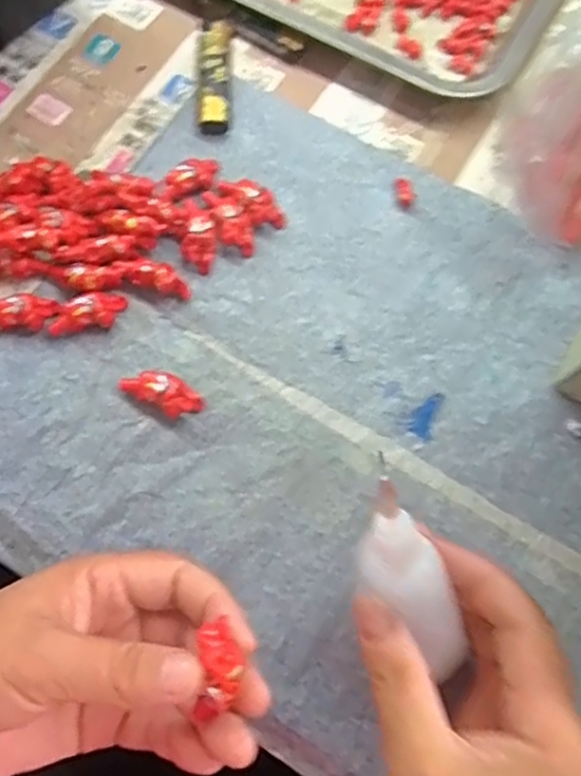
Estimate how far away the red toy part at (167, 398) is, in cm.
34.2
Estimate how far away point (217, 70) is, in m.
0.405
